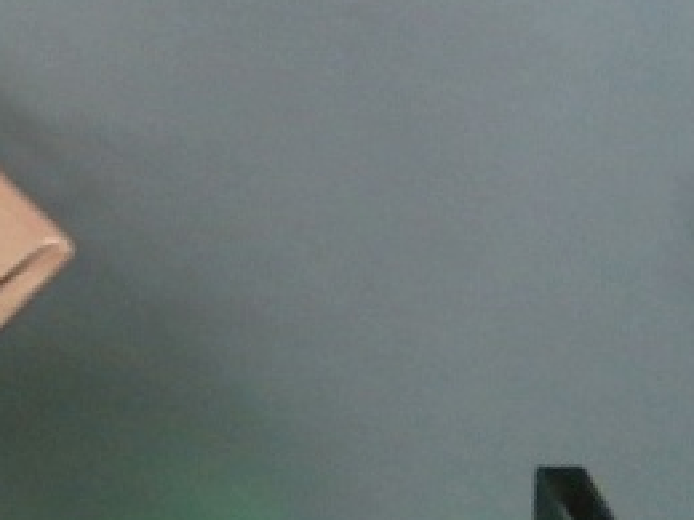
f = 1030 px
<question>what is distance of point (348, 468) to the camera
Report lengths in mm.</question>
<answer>about 754 mm</answer>
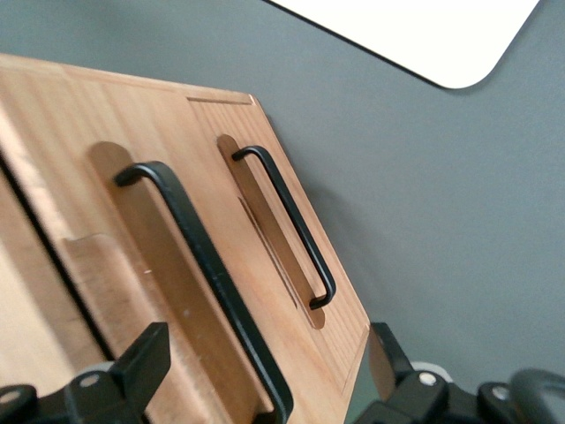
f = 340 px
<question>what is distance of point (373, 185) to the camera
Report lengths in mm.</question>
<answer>about 406 mm</answer>
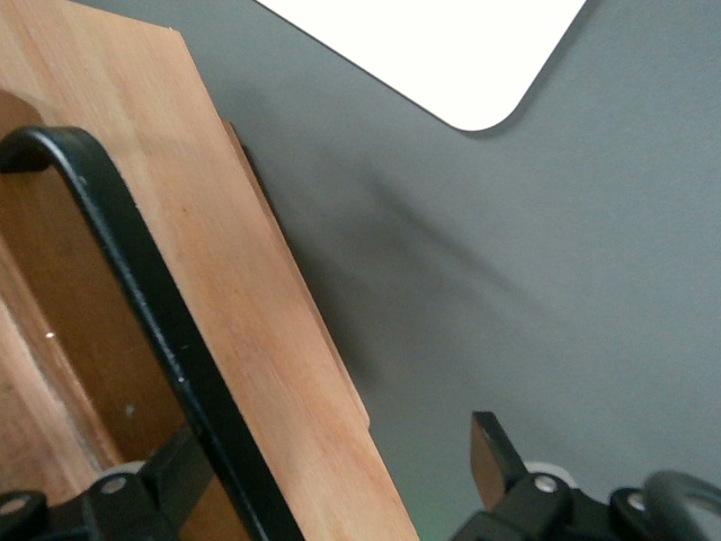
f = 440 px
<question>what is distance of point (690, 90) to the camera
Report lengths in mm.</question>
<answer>about 270 mm</answer>
